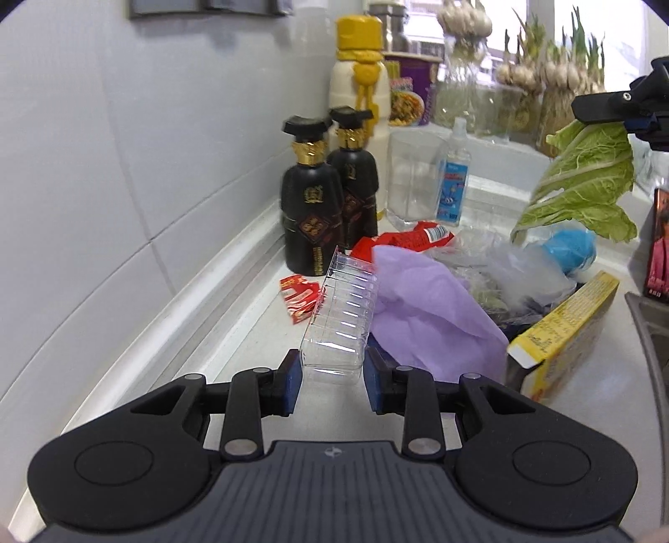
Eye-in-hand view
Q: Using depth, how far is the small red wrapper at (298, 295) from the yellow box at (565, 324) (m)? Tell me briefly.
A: Estimated: 0.217 m.
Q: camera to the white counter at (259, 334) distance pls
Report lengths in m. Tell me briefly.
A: 0.248 m.
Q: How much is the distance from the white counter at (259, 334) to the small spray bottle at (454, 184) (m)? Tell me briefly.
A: approx 0.288 m
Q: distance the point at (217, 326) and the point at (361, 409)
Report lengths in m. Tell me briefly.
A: Around 0.140 m.
